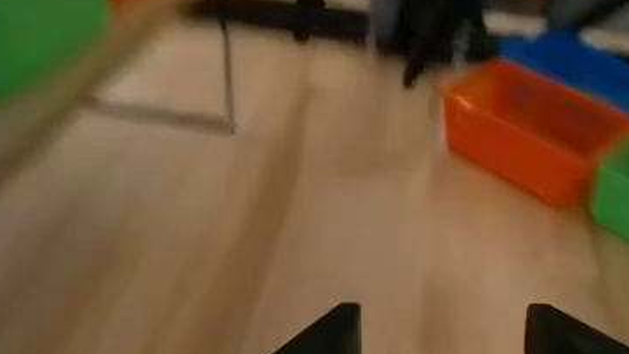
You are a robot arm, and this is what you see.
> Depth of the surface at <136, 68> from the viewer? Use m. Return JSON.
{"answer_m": 0.638}
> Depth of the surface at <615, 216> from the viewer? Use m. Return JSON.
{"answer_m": 0.439}
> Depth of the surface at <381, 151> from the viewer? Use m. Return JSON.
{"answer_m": 0.532}
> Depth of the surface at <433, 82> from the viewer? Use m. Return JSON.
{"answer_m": 0.659}
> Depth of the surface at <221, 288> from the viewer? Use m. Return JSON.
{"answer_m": 0.388}
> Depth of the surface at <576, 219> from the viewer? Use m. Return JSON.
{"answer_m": 0.464}
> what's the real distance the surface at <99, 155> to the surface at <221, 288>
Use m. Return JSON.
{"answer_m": 0.191}
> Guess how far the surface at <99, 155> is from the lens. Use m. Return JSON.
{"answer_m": 0.508}
